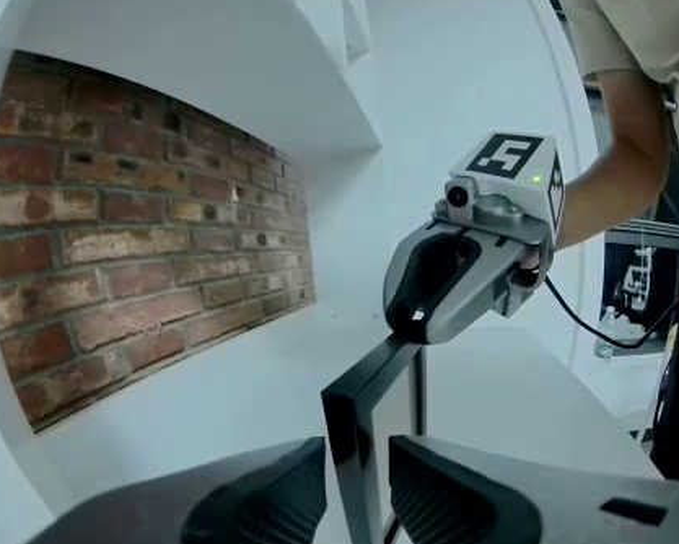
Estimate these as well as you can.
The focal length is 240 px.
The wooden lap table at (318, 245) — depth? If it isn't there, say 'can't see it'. can't see it
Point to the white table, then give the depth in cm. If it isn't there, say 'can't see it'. (503, 386), 29.4 cm
